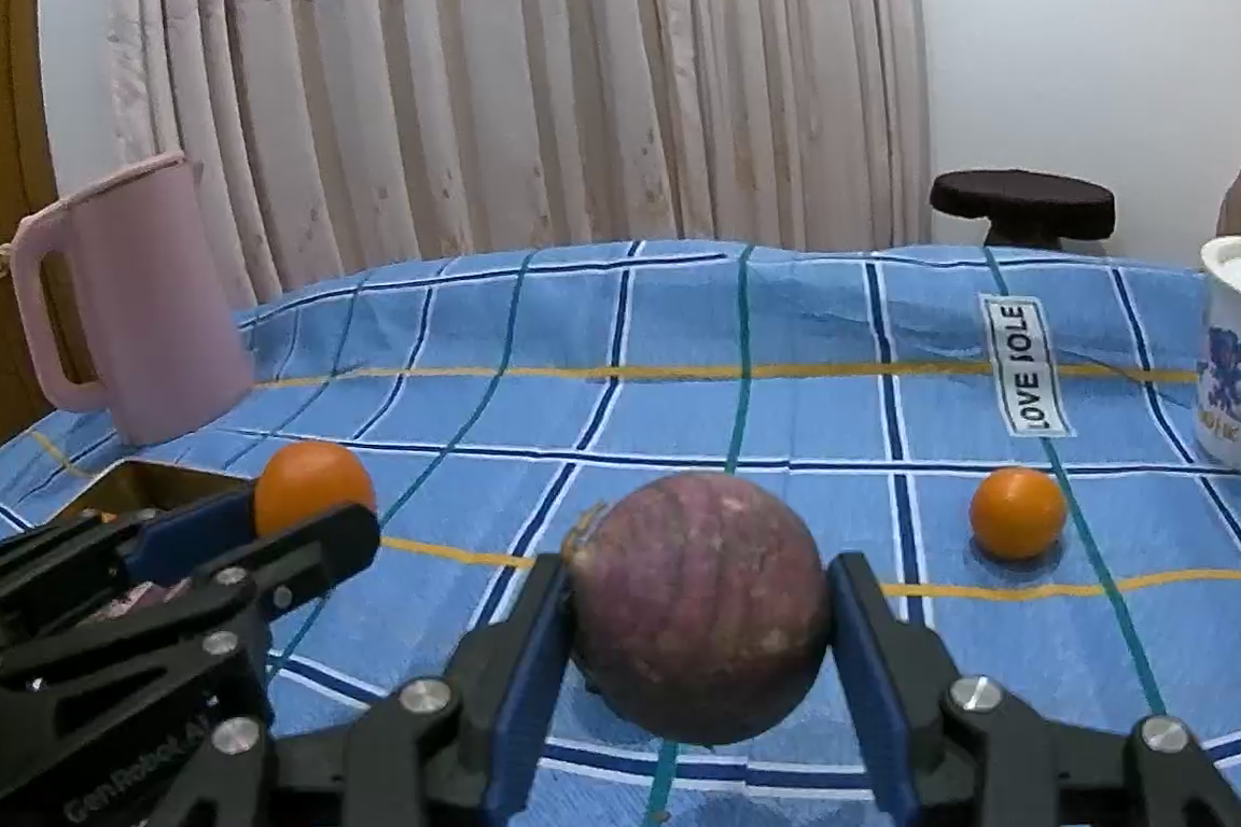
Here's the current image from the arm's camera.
Let's figure out how wide the purple fruit seen at <702, 610> is.
A: 4.2 cm B: 1.9 cm

A

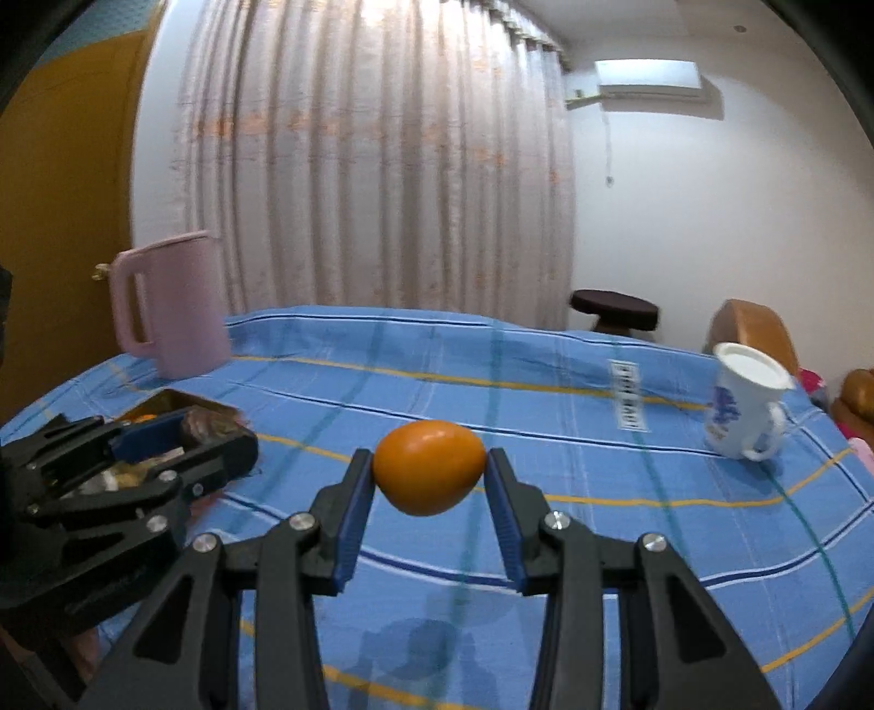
Let's figure out how wide the orange fruit seen at <429, 474> is.
A: 3.8 cm B: 5.8 cm

A

